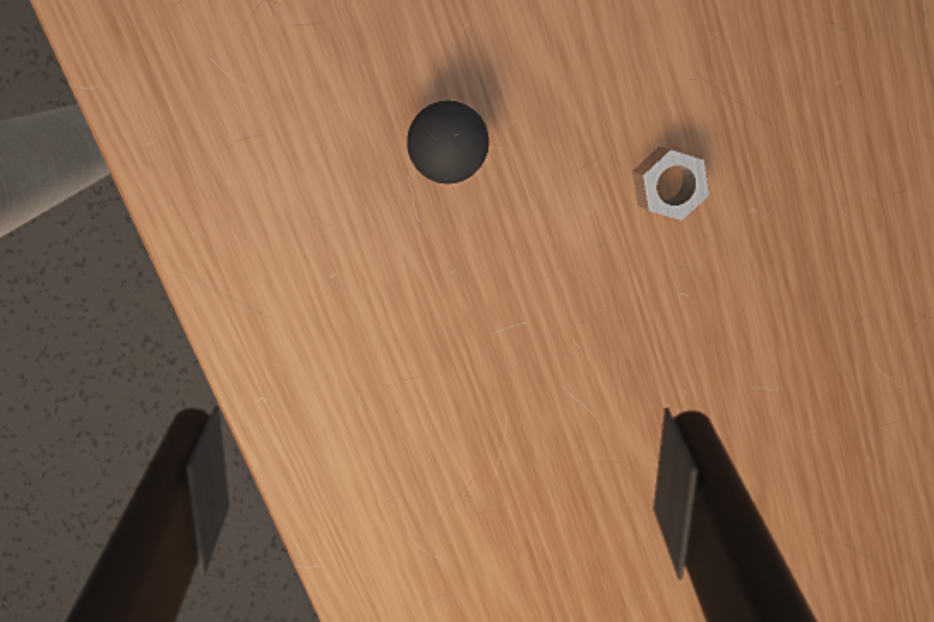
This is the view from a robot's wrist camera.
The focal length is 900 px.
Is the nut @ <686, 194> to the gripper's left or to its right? right
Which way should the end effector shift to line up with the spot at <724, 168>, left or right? right
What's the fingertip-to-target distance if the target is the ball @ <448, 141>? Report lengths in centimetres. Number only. 27
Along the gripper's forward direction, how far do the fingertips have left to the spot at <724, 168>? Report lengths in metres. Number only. 0.32
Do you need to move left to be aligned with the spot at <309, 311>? Yep
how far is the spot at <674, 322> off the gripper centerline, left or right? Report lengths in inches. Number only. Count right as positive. 5
